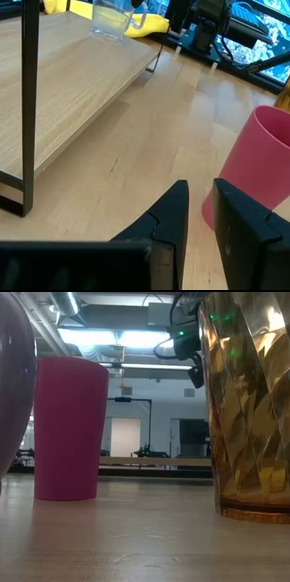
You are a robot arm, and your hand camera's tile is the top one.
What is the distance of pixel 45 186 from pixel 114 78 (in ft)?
0.607

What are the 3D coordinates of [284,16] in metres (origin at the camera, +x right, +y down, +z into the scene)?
(0.430, -0.397, 0.756)

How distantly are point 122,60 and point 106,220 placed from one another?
0.276 meters

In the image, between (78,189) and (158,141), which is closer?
(78,189)

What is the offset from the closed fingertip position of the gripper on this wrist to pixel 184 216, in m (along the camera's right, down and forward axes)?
(-0.012, 0.000, -0.034)

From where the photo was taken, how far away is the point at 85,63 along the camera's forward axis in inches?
15.28

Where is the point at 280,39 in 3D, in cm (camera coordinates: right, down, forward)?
(43.8, -34.1, 79.5)

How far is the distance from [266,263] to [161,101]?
0.435 m

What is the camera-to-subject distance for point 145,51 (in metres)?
0.503

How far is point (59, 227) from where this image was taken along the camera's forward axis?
239mm

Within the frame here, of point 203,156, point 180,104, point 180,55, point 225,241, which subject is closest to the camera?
point 225,241

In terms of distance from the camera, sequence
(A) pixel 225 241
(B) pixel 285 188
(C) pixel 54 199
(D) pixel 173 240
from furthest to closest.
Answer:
(C) pixel 54 199, (B) pixel 285 188, (A) pixel 225 241, (D) pixel 173 240

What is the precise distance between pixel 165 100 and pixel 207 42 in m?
0.300

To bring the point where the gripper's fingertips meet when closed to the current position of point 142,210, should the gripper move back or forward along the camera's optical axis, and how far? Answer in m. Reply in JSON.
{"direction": "forward", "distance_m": 0.170}

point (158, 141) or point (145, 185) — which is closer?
point (145, 185)

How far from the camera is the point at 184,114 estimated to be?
0.462m

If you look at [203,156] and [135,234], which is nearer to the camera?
[135,234]

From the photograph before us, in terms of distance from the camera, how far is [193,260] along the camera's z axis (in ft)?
0.807

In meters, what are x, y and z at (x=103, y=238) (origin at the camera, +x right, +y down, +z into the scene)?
(-0.037, 0.085, 0.241)

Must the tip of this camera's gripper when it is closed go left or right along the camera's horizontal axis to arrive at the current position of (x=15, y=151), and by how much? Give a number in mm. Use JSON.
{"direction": "left", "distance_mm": 130}

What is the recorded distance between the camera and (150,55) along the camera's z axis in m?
0.494

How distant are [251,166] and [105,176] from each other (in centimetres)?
16.0

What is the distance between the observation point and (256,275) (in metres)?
0.058

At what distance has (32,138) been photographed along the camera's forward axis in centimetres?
18.2

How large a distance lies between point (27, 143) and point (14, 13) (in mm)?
487

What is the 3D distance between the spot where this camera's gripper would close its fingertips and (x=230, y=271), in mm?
36

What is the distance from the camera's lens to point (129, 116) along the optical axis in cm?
40.8
